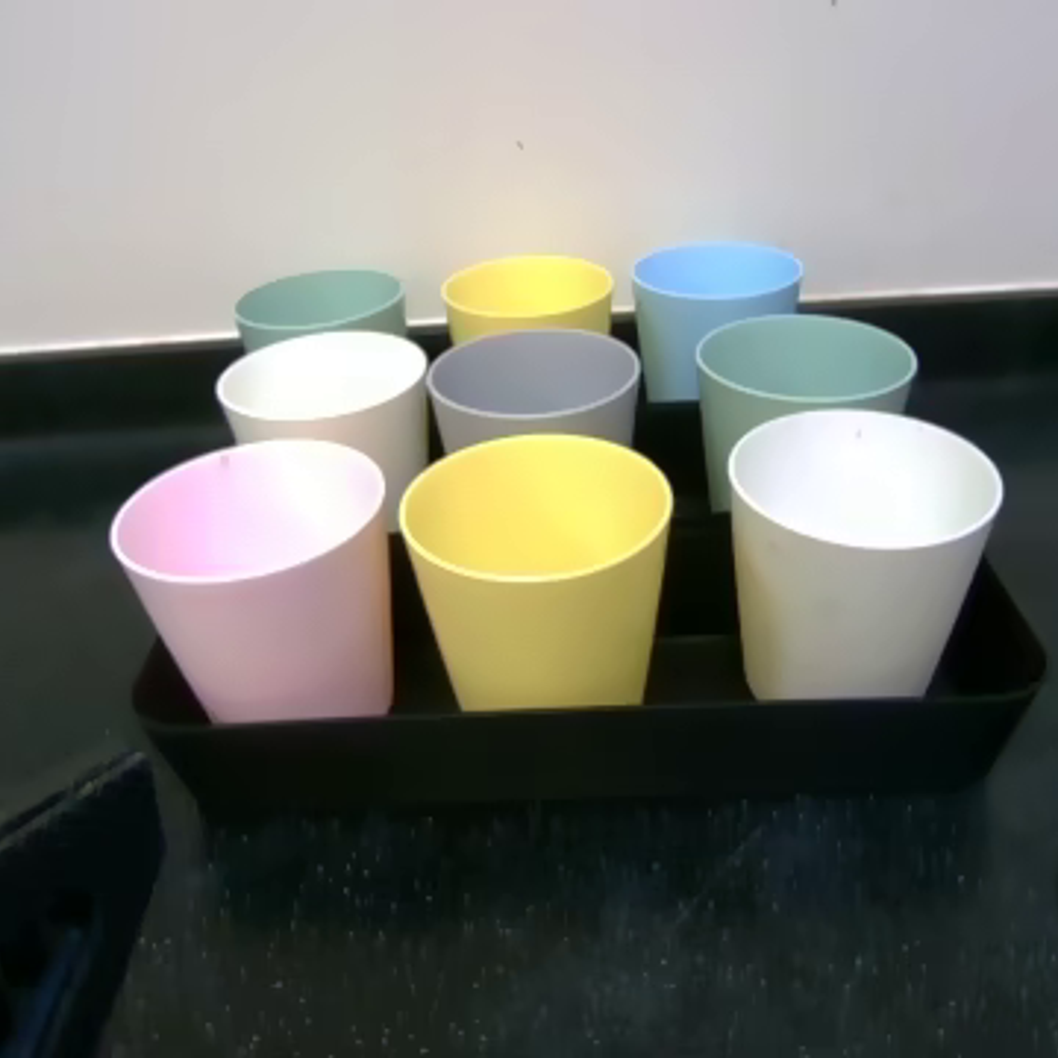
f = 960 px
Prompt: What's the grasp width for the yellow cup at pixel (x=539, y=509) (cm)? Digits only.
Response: 6.4

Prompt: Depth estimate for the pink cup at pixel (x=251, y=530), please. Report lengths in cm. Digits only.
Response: 28.8

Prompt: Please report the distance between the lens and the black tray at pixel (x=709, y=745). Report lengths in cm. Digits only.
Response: 26.9

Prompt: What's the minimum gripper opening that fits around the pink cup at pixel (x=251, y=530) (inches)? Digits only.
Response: 2.5

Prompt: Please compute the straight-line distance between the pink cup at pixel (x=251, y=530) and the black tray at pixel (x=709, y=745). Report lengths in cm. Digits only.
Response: 15.0

